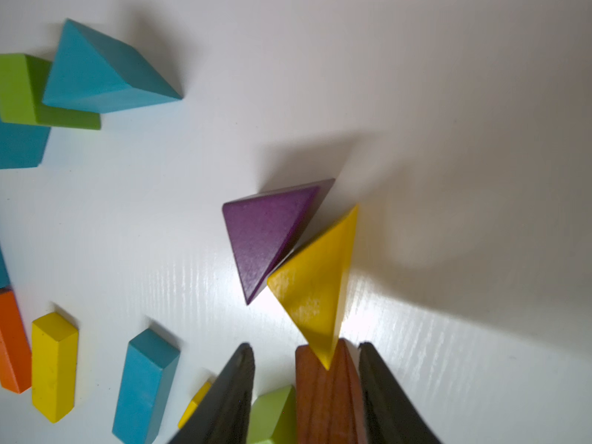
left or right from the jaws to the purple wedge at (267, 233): left
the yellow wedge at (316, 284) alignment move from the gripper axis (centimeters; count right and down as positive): 0.5, -2.5
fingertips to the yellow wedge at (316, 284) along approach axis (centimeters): 1.1
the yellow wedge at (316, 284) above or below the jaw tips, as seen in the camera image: above
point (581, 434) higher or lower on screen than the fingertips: lower
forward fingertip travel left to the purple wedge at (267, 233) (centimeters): 2.0
